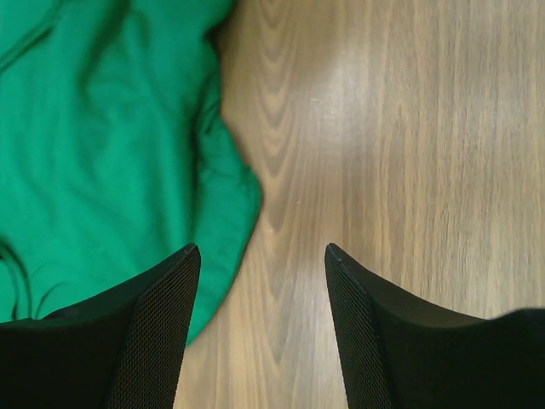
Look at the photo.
- Guess how far the green cloth at (102, 145) is from the lens. Tell me briefly.
- Close to 219mm.
- If I drew a straight line from the green cloth at (102, 145) to pixel (171, 47), how long would it be? Tell me briefly.
- Roughly 79mm.
- Estimate the distance from the camera to pixel (171, 47). Answer in a sentence.
- The depth is 191mm.
- What's the range from the camera to pixel (446, 188)? Answer in a sentence.
- The depth is 179mm.
- Of pixel (132, 98) and pixel (346, 285), which lies nearer to the camera? Answer in a sentence.
- The closer one is pixel (346, 285).
- For this image, determine the depth of pixel (271, 168). Answer in a sentence.
- That's 211mm.
- Between pixel (132, 98) and pixel (346, 285), how far is it? Tell me briefly.
- Close to 176mm.
- So how far away from us is pixel (333, 20) in this picture? Answer in a sentence.
- Pixel (333, 20) sits about 190mm away.
